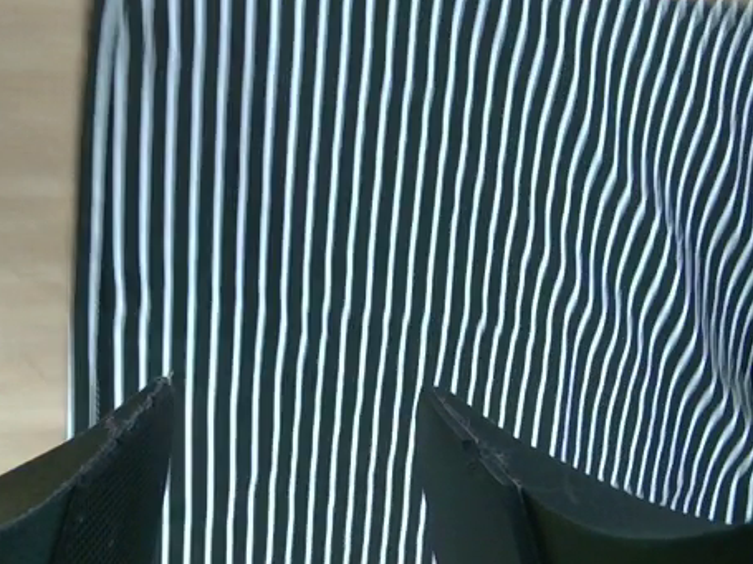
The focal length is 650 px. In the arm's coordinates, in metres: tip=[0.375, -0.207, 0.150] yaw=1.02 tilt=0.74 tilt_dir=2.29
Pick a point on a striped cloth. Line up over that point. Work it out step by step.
Striped cloth: at (399, 154)
Going straight down, the gripper lands at: (221, 306)
Gap right in the picture ≈ 0.078 m
Gap up in the picture ≈ 0.063 m
Picture right, in the arm's axes = (cos(yaw), sin(yaw)) = (cos(1.02), sin(1.02)) = (0.523, 0.852)
Picture up, in the arm's axes = (-sin(yaw), cos(yaw)) = (-0.852, 0.523)
Move = gap right * picture right + gap up * picture up = 0.078 * (0.523, 0.852) + 0.063 * (-0.852, 0.523) = (-0.013, 0.099) m
Goal = tip + move = (0.375, -0.207) + (-0.013, 0.099) = (0.362, -0.108) m
Length of the move = sqrt((-0.013)^2 + 0.099^2) = 0.100 m
Lined up already (within 0.02 m)? 0.100 >= 0.02, so no
